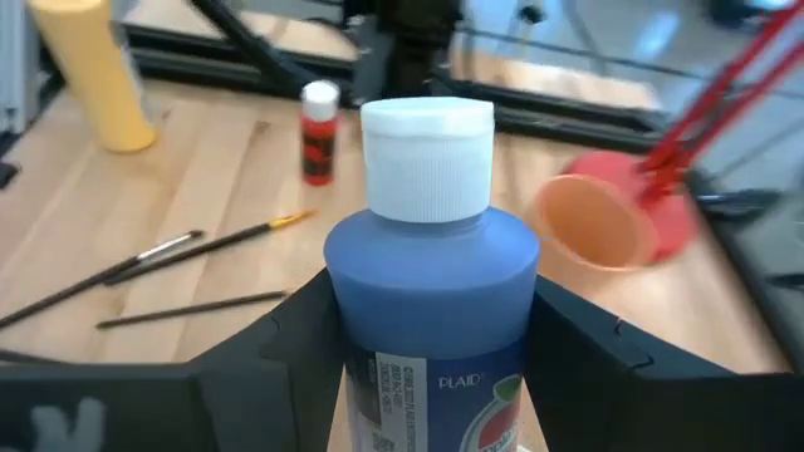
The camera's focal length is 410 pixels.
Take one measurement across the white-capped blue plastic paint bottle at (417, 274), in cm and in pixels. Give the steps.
True span: about 4.2 cm
Edge pixels: (329, 274), (535, 274)
Span in pixels = 535 - 329 = 206 px
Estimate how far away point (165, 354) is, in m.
0.285
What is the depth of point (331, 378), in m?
0.084
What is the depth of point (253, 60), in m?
0.436
